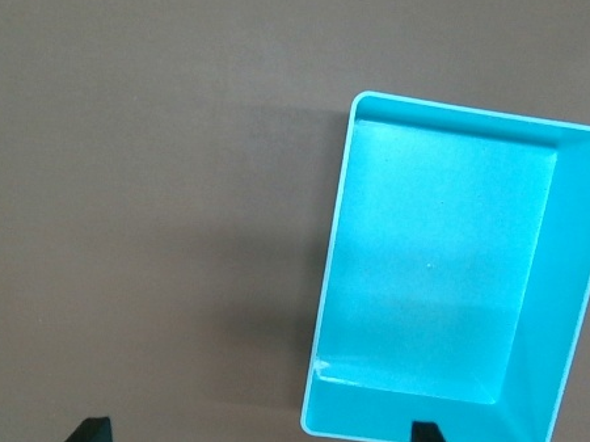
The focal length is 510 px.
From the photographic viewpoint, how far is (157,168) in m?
0.55

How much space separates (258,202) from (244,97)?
11.0 cm

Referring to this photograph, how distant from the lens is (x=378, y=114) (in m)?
0.52

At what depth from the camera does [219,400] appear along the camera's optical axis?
58.2cm

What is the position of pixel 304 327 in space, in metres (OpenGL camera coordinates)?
(0.011, -0.120, -0.568)

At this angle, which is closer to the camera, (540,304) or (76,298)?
(540,304)

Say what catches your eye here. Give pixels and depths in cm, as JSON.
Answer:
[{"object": "open-topped box", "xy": [578, 274], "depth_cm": 46.3}]

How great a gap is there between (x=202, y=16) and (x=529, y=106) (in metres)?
0.35

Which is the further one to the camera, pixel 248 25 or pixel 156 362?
pixel 156 362

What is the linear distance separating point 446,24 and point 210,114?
10.21 inches

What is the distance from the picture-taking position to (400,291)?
561 mm

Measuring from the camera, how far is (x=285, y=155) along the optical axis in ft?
1.79

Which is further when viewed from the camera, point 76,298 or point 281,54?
point 76,298

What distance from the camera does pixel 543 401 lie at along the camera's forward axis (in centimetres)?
47.9

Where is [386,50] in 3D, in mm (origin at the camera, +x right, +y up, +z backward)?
(94, 175, -529)

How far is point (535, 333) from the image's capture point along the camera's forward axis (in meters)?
0.52

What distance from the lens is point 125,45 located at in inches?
20.97

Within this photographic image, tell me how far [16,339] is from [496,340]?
54.9 cm
